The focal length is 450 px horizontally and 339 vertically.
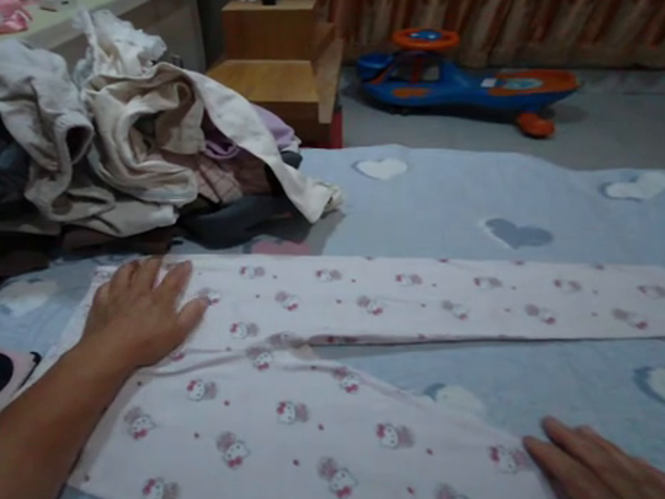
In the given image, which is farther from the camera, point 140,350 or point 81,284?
point 81,284

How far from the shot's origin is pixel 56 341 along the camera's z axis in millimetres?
408

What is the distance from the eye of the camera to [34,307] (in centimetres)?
43.8

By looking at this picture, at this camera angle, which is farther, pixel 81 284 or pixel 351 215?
pixel 351 215

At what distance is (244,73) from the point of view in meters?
0.842

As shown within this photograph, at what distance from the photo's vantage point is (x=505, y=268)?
1.777ft

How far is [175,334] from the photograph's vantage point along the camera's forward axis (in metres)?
0.412

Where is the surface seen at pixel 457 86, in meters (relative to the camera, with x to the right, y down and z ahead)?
(0.486, -0.866, 1.824)

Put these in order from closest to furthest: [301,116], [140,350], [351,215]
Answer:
[140,350] < [351,215] < [301,116]

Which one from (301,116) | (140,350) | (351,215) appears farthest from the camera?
(301,116)

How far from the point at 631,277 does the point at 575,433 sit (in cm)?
24.6

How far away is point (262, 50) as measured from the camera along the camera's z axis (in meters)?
0.872

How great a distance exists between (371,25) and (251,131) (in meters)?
1.725

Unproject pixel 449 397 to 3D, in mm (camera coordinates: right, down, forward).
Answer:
(90, 157, 419)

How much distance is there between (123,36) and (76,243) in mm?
310

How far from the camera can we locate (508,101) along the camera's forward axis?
69.38 inches

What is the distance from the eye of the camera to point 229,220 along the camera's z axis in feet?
1.599

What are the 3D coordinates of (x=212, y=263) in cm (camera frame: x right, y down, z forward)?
(-13.8, 2.1, 50.3)

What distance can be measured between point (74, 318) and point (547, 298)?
0.475 m

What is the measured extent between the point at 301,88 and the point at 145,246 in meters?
0.513

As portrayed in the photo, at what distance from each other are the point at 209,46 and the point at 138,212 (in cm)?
106.2

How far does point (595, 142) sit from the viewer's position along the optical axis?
7.006ft

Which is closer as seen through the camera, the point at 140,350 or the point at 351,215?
the point at 140,350
